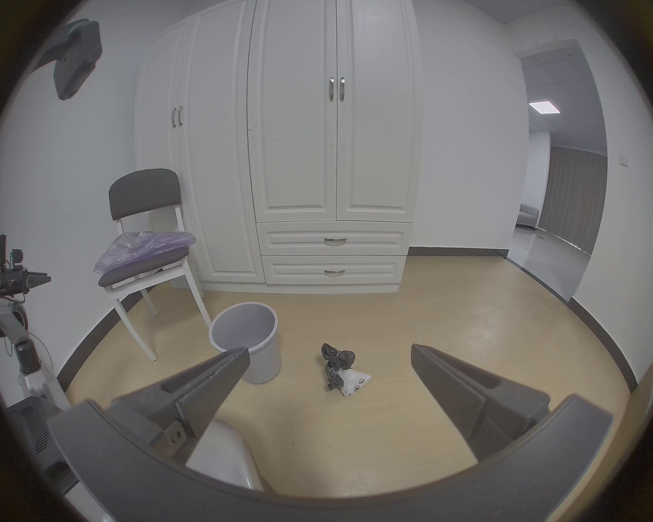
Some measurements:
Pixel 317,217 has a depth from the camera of 83.1 centimeters.
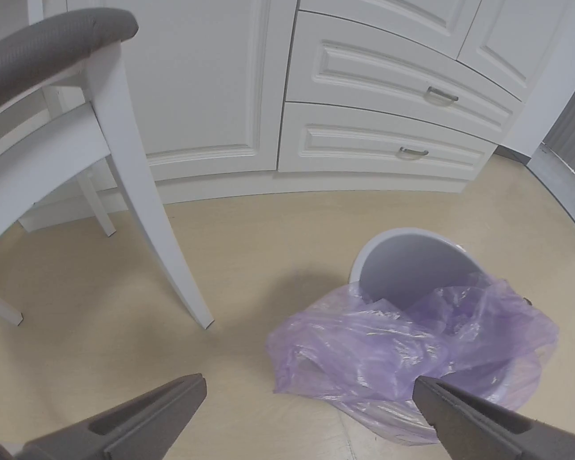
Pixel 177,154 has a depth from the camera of 50.6 centimeters.
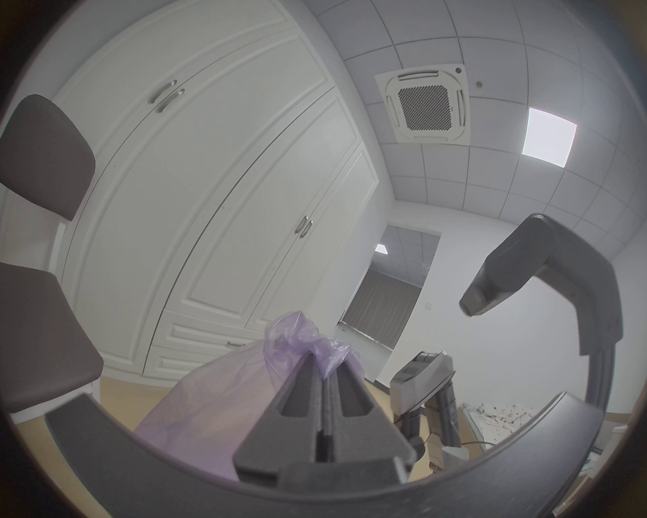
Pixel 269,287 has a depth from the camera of 85.1 centimeters.
